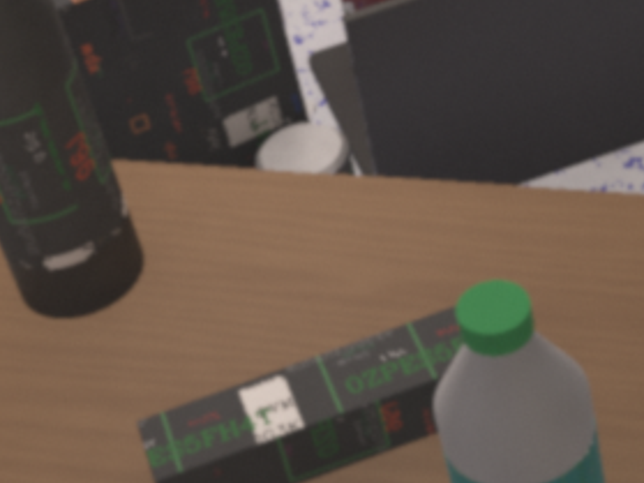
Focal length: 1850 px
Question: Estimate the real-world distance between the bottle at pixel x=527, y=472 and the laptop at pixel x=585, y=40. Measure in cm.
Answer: 60.1

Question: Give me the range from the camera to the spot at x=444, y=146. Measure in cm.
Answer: 133.9

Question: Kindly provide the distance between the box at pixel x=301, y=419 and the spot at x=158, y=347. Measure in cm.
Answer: 14.1

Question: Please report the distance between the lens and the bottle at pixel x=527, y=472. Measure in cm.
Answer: 75.9

